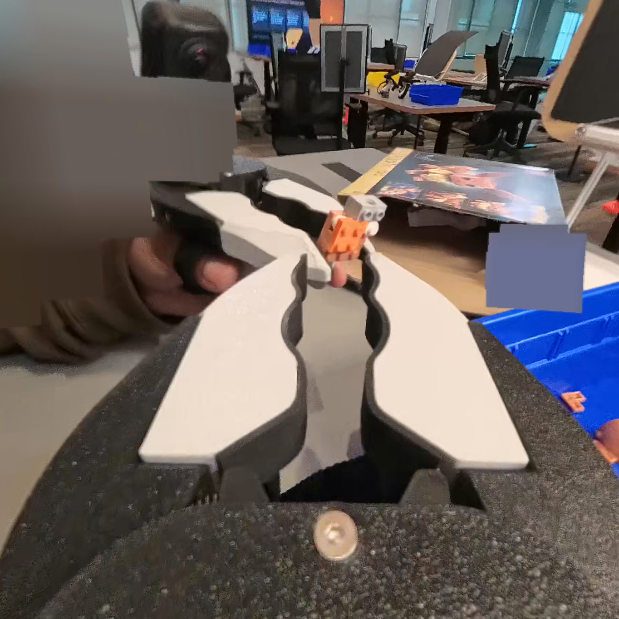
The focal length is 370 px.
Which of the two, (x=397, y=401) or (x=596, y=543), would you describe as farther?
(x=397, y=401)

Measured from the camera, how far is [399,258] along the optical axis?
0.464m

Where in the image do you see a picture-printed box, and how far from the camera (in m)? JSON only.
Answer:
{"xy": [466, 184], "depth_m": 0.475}

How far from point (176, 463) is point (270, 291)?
5.2 centimetres

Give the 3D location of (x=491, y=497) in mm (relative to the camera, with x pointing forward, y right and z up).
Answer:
(59, 29, -29)

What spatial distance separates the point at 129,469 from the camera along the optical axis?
66mm

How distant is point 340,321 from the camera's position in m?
0.374

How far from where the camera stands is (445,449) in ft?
0.215

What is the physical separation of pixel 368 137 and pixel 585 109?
173.95 inches

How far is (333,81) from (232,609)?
2263mm

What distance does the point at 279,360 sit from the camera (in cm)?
8.4

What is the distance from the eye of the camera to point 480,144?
3.833 m

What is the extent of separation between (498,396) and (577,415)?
0.272 meters

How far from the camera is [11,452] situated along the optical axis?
0.895 feet

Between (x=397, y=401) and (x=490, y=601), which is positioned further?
(x=397, y=401)

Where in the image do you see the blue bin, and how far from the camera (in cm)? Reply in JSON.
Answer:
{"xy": [607, 344], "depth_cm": 27.0}

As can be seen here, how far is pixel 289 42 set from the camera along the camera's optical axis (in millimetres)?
3966

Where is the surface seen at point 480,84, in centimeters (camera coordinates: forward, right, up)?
(388.2, 200.5, 263.1)

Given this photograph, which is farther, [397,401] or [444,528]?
[397,401]
